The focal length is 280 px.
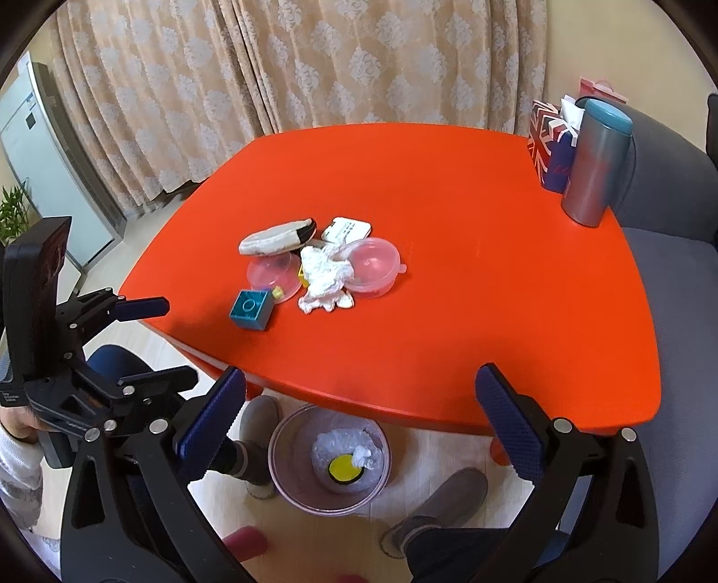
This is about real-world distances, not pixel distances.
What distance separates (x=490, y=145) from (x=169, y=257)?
0.562 meters

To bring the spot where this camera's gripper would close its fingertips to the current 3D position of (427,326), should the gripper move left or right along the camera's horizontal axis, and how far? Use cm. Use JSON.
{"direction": "right", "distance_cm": 5.6}

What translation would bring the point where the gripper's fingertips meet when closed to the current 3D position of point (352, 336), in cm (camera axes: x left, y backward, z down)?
(0.7, -9.9, 0.2)

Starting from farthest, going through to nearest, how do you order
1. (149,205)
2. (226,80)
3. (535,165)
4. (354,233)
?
(149,205)
(226,80)
(535,165)
(354,233)

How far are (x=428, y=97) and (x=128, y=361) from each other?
1.302 m

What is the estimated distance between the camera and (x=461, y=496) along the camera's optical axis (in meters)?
0.433

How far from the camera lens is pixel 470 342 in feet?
0.679

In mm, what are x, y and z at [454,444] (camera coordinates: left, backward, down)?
(-222, -540, 355)

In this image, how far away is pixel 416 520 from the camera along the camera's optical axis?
0.386 m

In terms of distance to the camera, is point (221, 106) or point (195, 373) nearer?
point (195, 373)

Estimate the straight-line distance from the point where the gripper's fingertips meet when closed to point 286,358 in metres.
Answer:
0.116

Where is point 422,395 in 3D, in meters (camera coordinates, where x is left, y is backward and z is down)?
(-0.047, -0.189, 0.077)

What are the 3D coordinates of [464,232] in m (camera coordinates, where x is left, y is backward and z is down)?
(-0.115, -0.280, -0.062)

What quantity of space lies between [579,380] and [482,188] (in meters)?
0.264

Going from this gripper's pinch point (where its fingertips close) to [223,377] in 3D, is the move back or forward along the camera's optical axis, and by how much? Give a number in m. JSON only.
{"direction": "back", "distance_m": 0.035}

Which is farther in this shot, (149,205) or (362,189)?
(149,205)

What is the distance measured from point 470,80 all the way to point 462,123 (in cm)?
22.4

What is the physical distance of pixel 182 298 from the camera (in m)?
0.290

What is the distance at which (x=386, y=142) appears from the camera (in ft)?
1.439

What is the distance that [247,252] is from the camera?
0.850 feet

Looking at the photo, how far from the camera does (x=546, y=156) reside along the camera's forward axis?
0.280m

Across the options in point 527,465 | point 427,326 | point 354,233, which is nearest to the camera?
point 527,465

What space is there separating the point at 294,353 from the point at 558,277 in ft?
0.867

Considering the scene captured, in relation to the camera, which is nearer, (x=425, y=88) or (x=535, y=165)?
(x=535, y=165)

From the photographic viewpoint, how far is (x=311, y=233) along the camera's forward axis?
0.262 meters

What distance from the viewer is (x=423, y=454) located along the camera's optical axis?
54.0 cm

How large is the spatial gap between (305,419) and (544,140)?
627mm
